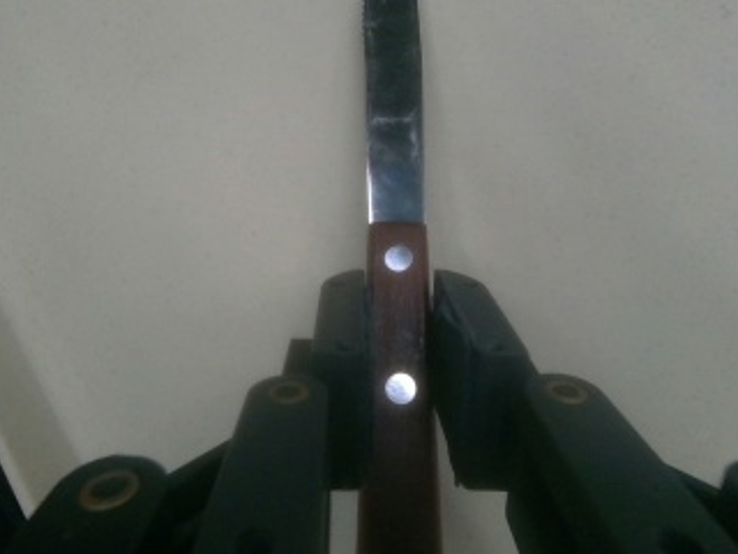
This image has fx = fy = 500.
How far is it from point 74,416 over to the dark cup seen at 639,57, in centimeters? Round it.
The camera can't see the dark cup from here.
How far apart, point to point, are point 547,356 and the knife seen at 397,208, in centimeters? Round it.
It comes to 6 cm.
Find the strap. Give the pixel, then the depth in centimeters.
I don't see the strap anywhere in the frame.
